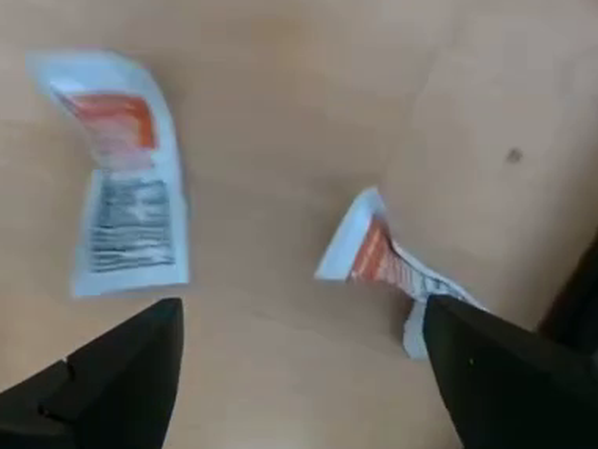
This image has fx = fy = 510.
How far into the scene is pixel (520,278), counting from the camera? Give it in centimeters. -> 14.6 cm
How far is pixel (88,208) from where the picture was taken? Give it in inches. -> 5.0 in
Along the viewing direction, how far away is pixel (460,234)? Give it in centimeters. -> 14.0 cm
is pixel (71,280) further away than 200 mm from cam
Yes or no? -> No
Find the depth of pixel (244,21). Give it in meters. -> 0.114 m
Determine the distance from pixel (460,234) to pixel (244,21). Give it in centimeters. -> 7.8 cm
